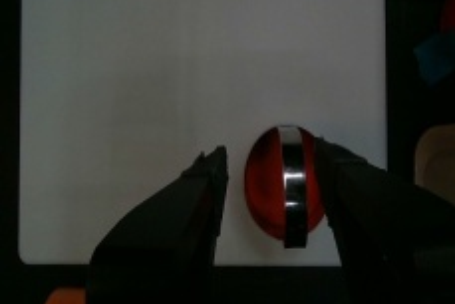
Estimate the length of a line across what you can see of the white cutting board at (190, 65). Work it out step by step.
Real size: about 26.8 cm
Edge pixels: (22, 65), (384, 65)
Size in the image = 384 - 22 = 362 px
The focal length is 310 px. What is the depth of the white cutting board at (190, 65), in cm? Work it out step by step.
Depth = focal length * real size / size in the image = 310 * 26.8 / 362 = 23.0 cm
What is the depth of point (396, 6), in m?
0.231
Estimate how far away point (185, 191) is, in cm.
10.0
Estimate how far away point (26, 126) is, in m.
0.227
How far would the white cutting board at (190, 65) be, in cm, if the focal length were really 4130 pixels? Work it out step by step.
Depth = focal length * real size / size in the image = 4130 * 26.8 / 362 = 305.8 cm
